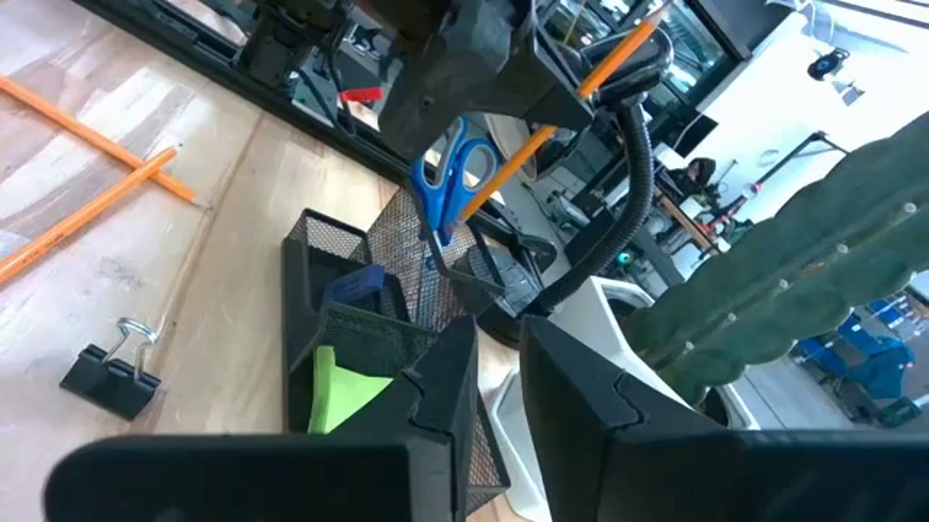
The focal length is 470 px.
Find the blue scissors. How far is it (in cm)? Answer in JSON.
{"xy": [446, 195], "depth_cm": 34.9}
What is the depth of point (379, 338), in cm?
29.3
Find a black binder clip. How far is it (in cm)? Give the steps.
Pixel: (113, 384)
Endpoints: (89, 346), (154, 390)
Size in pixels = sqrt((154 - 89)**2 + (390 - 346)**2) = 78 px
Actual size ~ 3.2 cm
Distance = focal length * actual size / size in pixels = 470 * 3.2 / 78 = 19.3 cm
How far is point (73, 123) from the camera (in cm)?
30.0
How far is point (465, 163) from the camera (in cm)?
35.1
